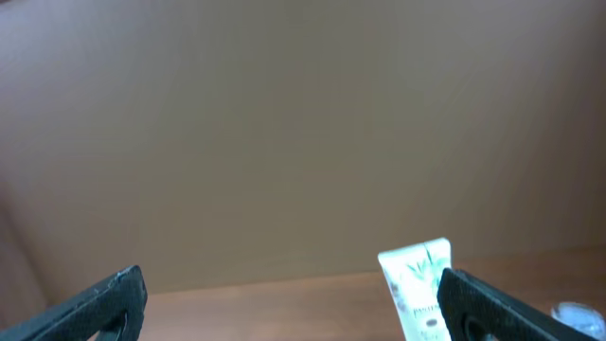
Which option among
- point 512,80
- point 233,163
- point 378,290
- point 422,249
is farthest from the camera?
point 233,163

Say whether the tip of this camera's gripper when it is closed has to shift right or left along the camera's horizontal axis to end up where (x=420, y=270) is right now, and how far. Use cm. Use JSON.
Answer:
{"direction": "right", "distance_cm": 13.1}

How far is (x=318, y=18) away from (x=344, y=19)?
45 millimetres

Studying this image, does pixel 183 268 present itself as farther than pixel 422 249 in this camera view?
Yes

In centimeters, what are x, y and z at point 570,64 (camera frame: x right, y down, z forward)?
(43.2, -16.8, 48.5)

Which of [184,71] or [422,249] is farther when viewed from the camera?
[184,71]

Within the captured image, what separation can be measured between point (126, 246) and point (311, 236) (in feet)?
1.64

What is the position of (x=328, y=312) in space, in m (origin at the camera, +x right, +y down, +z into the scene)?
(0.054, 0.272, 0.585)

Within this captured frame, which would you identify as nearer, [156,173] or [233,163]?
[233,163]

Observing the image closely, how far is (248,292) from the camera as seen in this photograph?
0.72m

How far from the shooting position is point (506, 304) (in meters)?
0.07

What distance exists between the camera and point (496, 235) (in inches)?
23.25

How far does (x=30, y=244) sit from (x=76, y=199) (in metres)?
0.25

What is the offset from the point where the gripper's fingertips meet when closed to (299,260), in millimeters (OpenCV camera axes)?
(0, 173, 606)

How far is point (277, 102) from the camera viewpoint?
60.5cm

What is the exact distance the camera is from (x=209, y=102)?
2.087 feet

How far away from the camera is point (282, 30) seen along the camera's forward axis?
22.16 inches

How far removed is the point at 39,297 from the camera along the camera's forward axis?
91.7cm

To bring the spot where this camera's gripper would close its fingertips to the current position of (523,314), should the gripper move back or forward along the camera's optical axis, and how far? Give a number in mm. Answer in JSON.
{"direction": "back", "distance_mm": 30}

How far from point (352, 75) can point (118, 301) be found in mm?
542

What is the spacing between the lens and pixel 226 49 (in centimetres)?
59.6

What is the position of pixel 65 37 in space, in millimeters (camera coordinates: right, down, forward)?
(-510, -289, 663)

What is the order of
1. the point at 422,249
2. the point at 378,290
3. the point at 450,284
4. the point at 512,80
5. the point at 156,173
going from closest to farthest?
the point at 450,284, the point at 422,249, the point at 512,80, the point at 378,290, the point at 156,173

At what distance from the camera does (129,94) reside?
0.67 metres

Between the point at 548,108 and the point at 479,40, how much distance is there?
164 mm

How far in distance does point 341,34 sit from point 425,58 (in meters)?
0.15

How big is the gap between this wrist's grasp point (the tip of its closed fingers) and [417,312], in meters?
0.29
